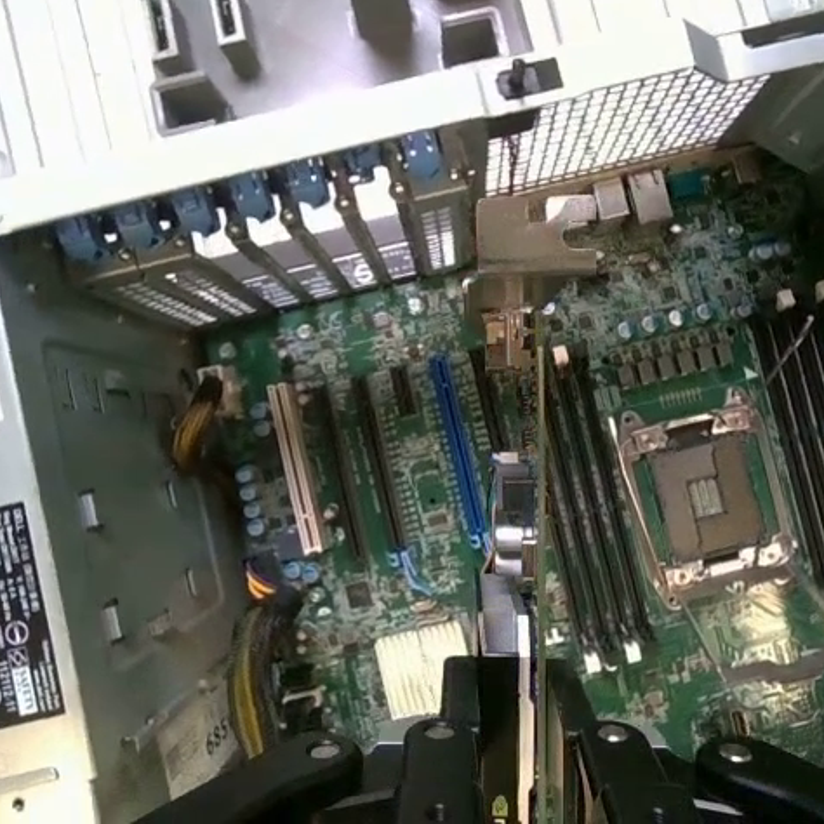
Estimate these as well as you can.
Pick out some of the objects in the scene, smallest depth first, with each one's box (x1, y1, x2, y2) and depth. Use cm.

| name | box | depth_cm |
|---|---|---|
| black yellow cable bundle | [229, 589, 301, 758] | 26.8 |
| black yellow cable bundle | [170, 375, 224, 473] | 28.4 |

